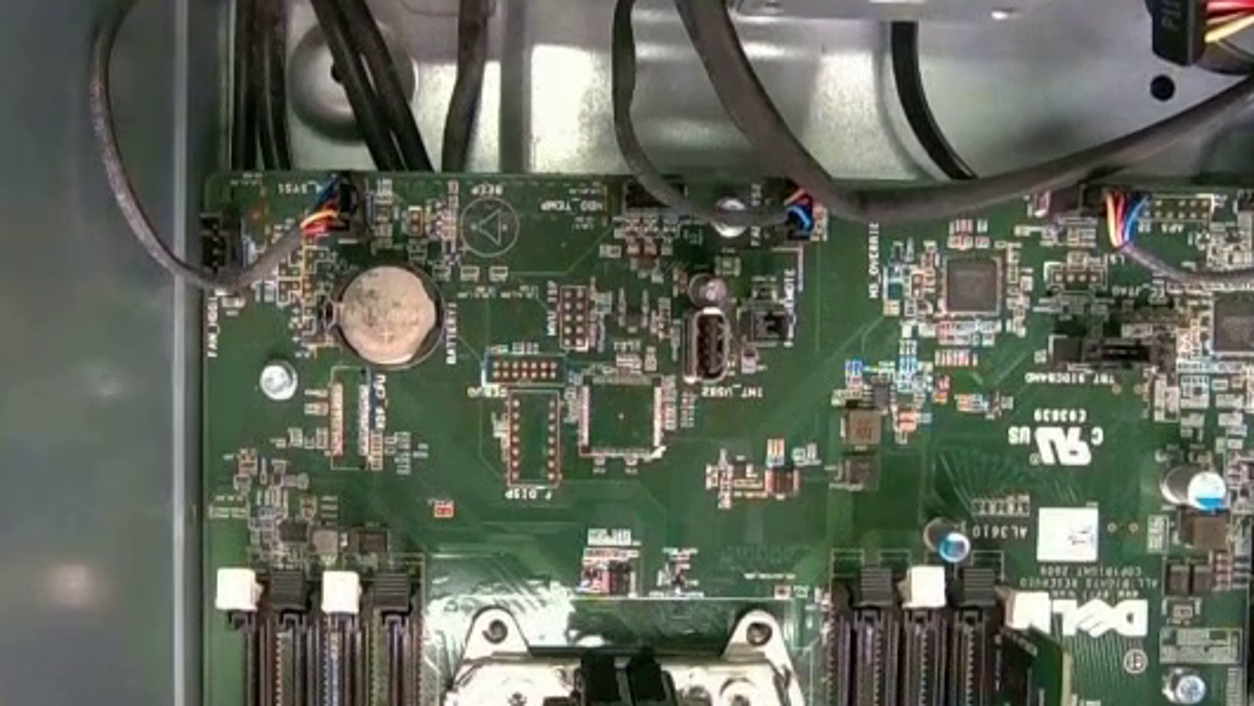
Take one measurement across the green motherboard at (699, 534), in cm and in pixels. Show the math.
Real size: about 22.4 cm
Opposite edges: (206, 519), (1252, 551)
Apparent size = sqrt((1252 - 206)^2 + (551 - 519)^2) = 1046 px
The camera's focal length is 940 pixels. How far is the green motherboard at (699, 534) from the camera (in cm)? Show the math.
Distance from the camera = focal length * real size / apparent size = 940 * 22.4 / 1046 = 20.1 cm
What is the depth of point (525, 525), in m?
0.198
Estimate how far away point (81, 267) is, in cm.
15.4
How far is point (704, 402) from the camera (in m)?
0.198
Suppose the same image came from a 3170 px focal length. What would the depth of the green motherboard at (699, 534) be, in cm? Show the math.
Distance from the camera = focal length * real size / apparent size = 3170 * 22.4 / 1046 = 67.9 cm
